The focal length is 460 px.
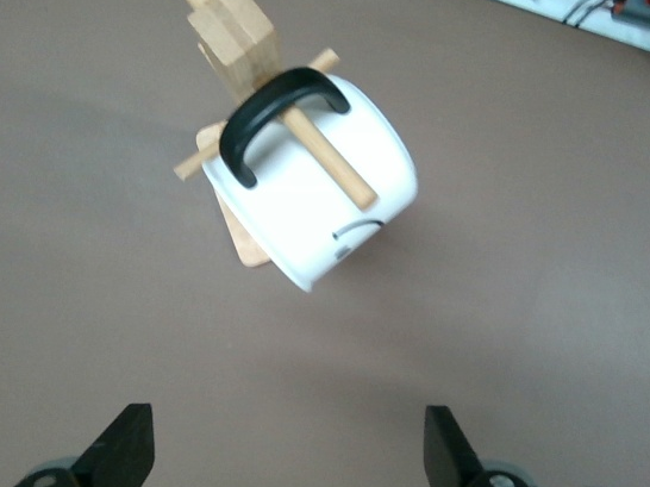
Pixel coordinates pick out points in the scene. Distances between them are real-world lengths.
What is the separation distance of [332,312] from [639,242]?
1.171 ft

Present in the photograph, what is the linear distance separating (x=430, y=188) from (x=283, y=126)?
12.60 inches

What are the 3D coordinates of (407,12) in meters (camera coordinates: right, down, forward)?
(0.094, -0.262, 0.530)

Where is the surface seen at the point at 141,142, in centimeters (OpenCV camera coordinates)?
(-20.9, -11.5, 52.2)

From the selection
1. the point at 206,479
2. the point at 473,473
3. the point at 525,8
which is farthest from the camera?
the point at 525,8

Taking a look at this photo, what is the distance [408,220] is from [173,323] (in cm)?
28.9

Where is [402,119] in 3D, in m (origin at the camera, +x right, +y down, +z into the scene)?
(0.088, -0.140, 0.526)

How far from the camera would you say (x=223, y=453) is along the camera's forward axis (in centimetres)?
50.7

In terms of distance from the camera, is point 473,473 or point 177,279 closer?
point 473,473

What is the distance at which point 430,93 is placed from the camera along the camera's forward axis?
0.527 metres

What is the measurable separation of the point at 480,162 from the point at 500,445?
32.0 cm

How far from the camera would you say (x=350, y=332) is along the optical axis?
0.516 metres

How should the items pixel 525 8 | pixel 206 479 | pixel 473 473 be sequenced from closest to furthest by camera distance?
1. pixel 473 473
2. pixel 206 479
3. pixel 525 8

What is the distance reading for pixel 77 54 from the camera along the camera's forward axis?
52.5cm

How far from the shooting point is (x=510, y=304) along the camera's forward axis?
52.0 cm

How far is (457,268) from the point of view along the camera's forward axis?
520 mm

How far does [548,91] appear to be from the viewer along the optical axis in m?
0.529

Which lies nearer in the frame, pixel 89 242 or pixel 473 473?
pixel 473 473

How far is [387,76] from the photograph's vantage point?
1.730 feet

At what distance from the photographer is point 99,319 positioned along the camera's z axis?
51.2cm

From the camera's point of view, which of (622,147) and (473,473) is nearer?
(473,473)

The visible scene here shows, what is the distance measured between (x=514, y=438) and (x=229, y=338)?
1.116 feet

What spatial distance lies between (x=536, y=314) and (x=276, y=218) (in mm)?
400
